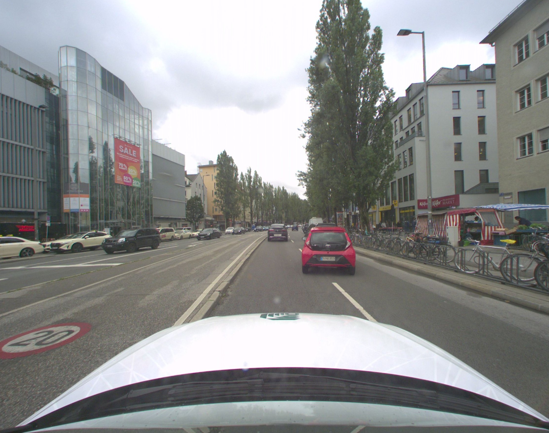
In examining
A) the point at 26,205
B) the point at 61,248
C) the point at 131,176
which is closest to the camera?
the point at 61,248

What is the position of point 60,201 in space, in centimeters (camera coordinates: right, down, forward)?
(-3011, -201, 3379)

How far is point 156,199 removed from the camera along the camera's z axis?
5160cm

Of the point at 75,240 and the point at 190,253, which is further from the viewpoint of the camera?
the point at 75,240

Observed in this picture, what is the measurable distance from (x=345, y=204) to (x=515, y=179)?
1611cm

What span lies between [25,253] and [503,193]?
122ft

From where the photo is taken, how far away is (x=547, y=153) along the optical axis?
17756 millimetres

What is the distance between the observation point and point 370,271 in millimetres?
7499

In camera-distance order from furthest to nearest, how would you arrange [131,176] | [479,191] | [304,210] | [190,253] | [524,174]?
[304,210], [131,176], [479,191], [524,174], [190,253]

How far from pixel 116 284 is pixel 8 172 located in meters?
36.4

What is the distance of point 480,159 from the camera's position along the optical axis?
100 feet

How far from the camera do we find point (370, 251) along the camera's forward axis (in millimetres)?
12110

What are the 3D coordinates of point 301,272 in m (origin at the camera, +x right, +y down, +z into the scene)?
(0.84, 1.72, 7.33)

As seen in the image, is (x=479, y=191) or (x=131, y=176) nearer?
(x=479, y=191)

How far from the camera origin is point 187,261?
9665 mm

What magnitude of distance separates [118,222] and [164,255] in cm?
2647

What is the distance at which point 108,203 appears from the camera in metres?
34.3

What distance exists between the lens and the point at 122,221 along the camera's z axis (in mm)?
33914

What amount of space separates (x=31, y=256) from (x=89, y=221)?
60.2 ft

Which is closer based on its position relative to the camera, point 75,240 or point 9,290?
point 9,290

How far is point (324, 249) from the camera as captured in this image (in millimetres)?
7080

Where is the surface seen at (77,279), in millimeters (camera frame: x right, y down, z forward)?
(-5697, 1808, 6889)

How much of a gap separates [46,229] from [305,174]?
26658 mm
